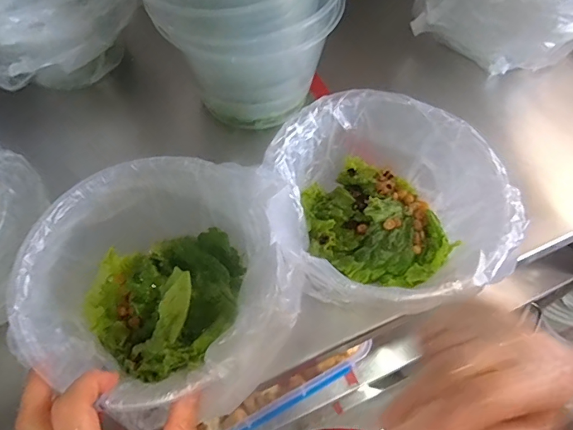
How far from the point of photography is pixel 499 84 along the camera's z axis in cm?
51.4

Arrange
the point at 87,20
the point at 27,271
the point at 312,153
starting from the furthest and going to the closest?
the point at 87,20
the point at 312,153
the point at 27,271

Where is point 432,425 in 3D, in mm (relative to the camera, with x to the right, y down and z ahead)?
(65, 94, 202)

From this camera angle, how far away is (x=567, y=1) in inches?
15.21

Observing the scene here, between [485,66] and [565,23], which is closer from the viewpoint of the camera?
[565,23]

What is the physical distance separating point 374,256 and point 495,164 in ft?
0.374

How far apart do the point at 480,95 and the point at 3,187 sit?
50.2 centimetres

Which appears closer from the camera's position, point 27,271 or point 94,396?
point 94,396

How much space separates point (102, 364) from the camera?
294 mm

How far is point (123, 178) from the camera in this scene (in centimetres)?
33.0

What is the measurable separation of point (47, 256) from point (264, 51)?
224 mm

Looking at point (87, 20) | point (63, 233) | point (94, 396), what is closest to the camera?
point (94, 396)

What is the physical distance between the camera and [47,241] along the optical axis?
0.303 m

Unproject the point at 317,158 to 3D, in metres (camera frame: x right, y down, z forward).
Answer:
(0.026, -0.048, 0.377)

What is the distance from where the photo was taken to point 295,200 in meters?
0.331

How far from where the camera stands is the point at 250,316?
27.0 cm

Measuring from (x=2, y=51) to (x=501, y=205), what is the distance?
17.45 inches

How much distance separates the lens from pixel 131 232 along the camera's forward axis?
0.369 meters

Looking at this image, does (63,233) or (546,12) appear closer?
(63,233)

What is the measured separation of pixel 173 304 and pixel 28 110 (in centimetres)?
34.7

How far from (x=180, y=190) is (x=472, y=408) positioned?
246 millimetres

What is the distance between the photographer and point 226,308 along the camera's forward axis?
0.322m

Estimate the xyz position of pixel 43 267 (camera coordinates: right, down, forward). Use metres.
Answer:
(-0.165, 0.036, 0.301)
